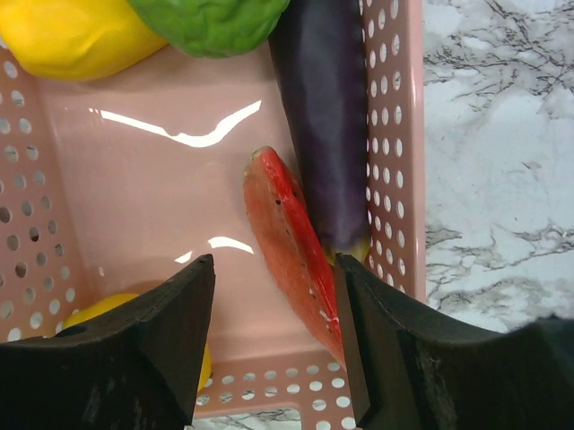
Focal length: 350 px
Query: Estimate the real-world distance between point (392, 364) and point (413, 310). Answer in meters.
Result: approximately 0.020 meters
Query: Does point (477, 255) lie beyond 0.6 meters of the camera? (Y/N)
Result: N
Query: Estimate depth: point (509, 234). Answer in meters.
Result: approximately 0.253 meters
